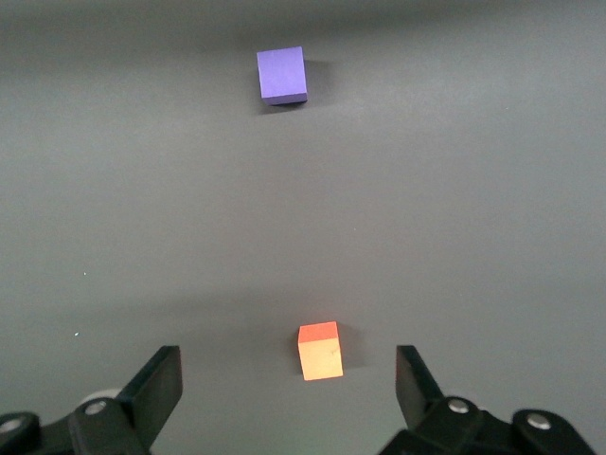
The physical width of the orange block at x=321, y=350 comes out to 65 millimetres.
The Euclidean distance from the purple block at x=282, y=75 to the orange block at x=321, y=350 measures 402 millimetres.
The distance between the lens and the purple block at x=282, y=75 is 500 millimetres.
Looking through the camera, the orange block at x=321, y=350 is about 557 millimetres away.
